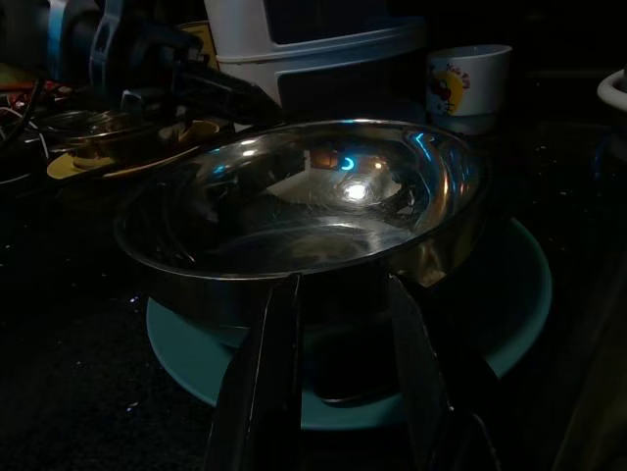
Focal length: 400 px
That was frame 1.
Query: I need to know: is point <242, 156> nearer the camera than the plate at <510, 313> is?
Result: Nope
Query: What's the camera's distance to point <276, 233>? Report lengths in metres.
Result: Approx. 0.224 metres
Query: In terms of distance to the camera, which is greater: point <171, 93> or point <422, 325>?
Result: Point <171, 93>
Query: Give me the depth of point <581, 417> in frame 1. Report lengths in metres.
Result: Approx. 0.151 metres
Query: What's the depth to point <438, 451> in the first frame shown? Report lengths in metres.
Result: Approx. 0.066 metres
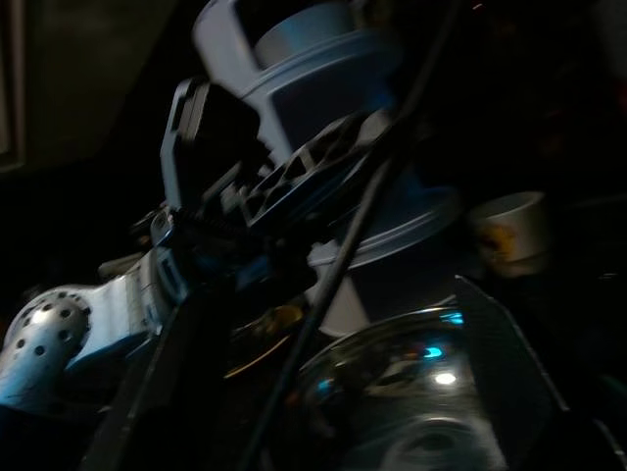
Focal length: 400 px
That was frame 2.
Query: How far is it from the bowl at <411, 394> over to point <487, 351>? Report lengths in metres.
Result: Approx. 0.201 metres
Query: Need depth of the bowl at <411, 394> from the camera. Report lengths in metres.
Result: Approx. 0.267 metres
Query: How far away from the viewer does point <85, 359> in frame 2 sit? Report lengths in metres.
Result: Approx. 0.212 metres
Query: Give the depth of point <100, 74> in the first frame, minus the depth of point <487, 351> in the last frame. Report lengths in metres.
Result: 0.168 metres
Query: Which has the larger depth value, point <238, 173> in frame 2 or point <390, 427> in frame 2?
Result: Point <390, 427> in frame 2
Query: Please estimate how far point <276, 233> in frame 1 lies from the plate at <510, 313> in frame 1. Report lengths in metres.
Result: Approx. 0.124 metres
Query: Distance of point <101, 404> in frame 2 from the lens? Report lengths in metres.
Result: Approx. 0.224 metres
